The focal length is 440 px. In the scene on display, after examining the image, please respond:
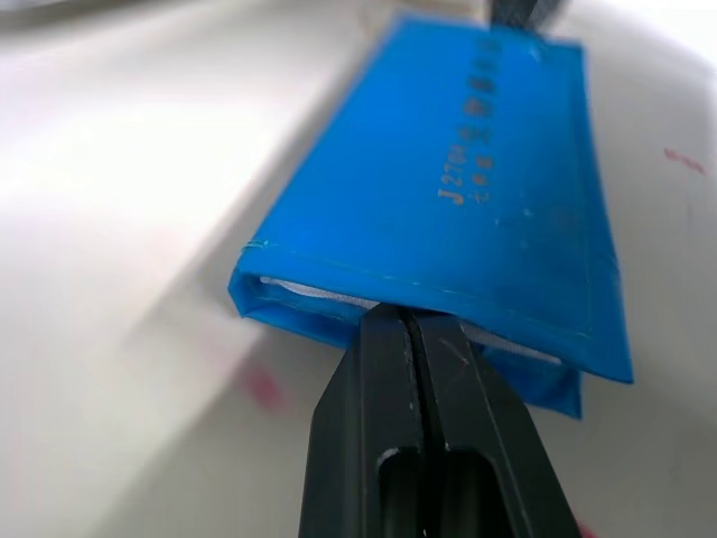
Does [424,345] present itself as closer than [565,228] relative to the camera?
Yes

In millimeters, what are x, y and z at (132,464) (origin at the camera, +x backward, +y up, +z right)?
(-93, -42, -48)

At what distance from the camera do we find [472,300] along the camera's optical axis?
0.285 feet

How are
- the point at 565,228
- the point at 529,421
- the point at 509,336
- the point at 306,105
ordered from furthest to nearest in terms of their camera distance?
the point at 306,105 > the point at 565,228 > the point at 509,336 > the point at 529,421

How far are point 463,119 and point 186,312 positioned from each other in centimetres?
9.6

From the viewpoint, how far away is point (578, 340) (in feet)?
0.278

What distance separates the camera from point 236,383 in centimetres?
10.5

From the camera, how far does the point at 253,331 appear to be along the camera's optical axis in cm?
11.3

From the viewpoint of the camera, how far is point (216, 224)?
0.134 meters

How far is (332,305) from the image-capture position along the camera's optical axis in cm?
10.2

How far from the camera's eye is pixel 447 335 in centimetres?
7.4

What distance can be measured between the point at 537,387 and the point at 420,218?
0.046 meters

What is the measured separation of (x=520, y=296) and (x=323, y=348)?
4.9cm

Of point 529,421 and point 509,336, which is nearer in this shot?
point 529,421

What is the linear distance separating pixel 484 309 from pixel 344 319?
0.108 ft

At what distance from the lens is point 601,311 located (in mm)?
91

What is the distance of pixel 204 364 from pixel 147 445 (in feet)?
0.069

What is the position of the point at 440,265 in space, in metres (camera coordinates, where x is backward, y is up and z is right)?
(-0.092, 0.000, 0.017)

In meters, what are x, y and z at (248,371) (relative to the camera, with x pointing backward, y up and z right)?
(-0.107, -0.025, -0.027)

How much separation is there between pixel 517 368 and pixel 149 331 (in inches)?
3.49

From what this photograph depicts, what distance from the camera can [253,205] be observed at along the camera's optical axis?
0.461ft

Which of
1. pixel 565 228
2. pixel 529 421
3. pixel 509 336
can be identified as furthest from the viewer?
pixel 565 228

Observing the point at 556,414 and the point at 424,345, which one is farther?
the point at 556,414
